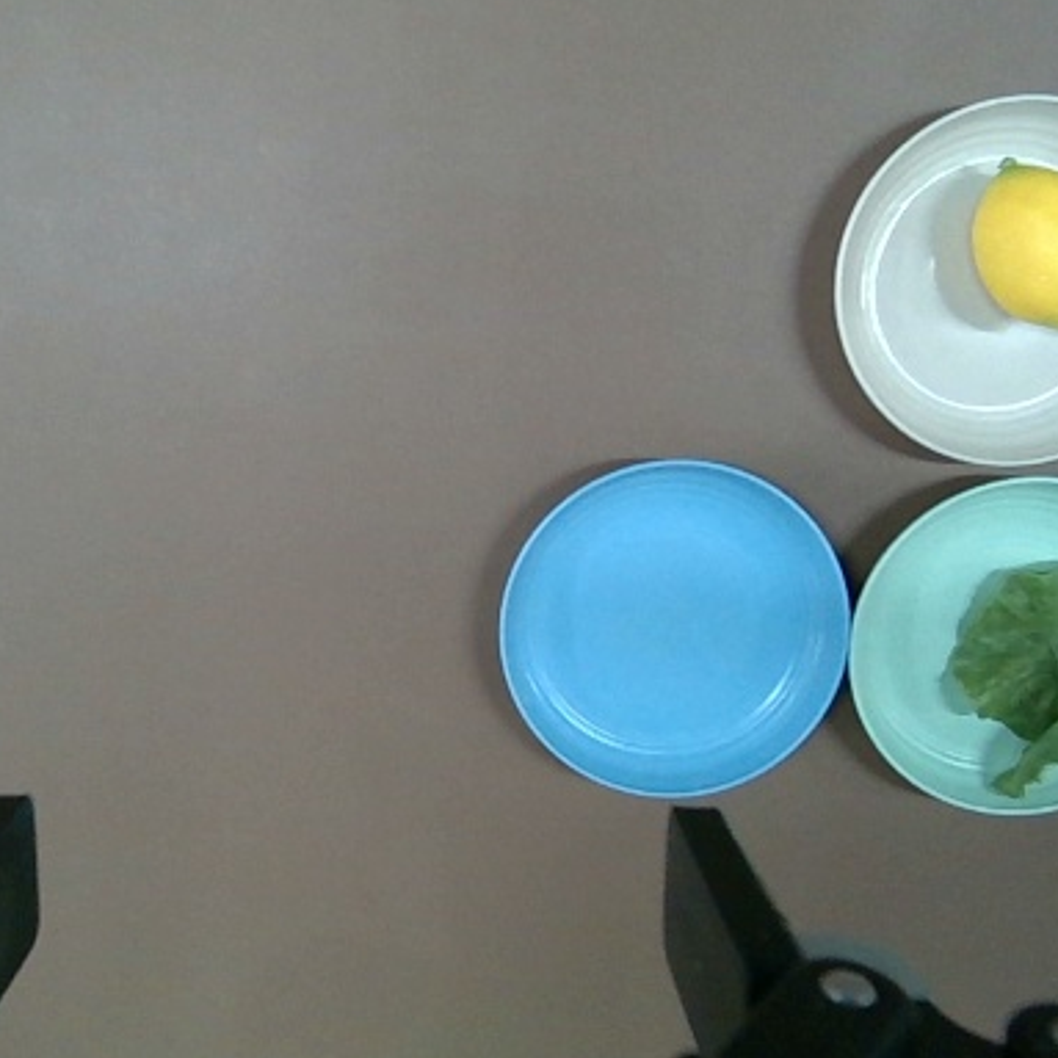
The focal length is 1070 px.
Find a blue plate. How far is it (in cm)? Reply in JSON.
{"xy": [672, 628], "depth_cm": 62.3}
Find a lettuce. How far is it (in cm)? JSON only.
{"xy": [1053, 633], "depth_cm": 59.4}
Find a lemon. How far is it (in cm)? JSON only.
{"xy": [1048, 236], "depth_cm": 52.9}
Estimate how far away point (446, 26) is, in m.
0.59
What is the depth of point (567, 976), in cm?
65.9
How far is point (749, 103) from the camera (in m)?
0.59
